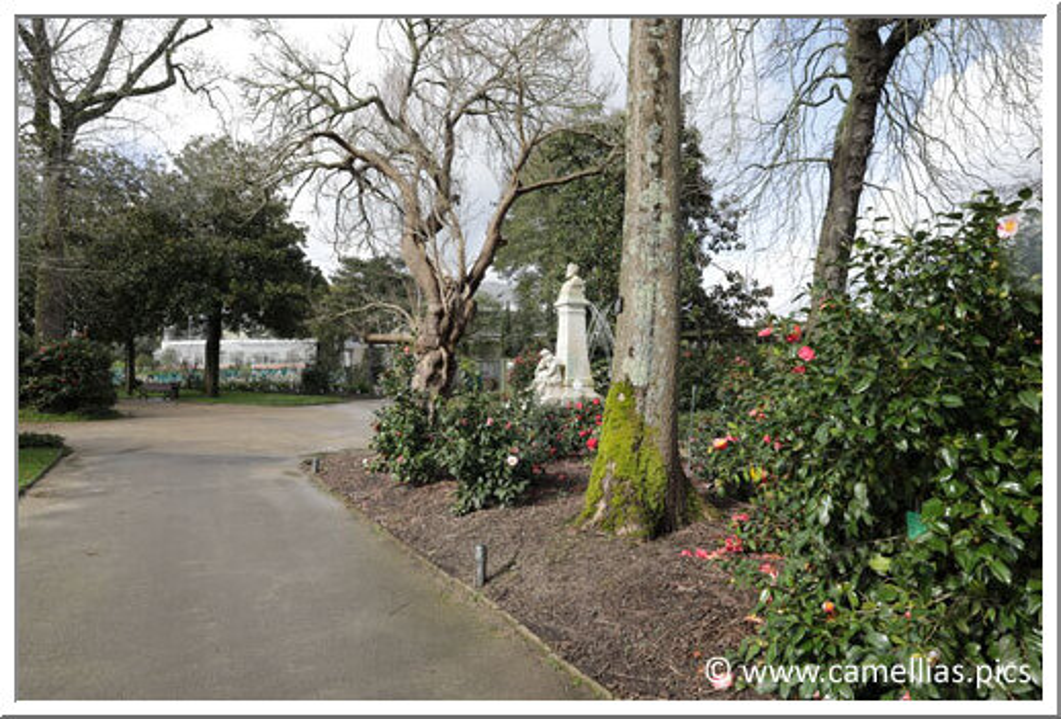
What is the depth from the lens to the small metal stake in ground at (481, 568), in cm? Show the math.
Opposite edges: (480, 544), (480, 587)
Actual size across the line of sight ≈ 27.0 cm
Size in pixels = 587 - 544 = 43 px
Focal length ≈ 660 px
Distance from the camera = focal length * actual size / size in pixels = 660 * 27.0 / 43 = 414.4 cm
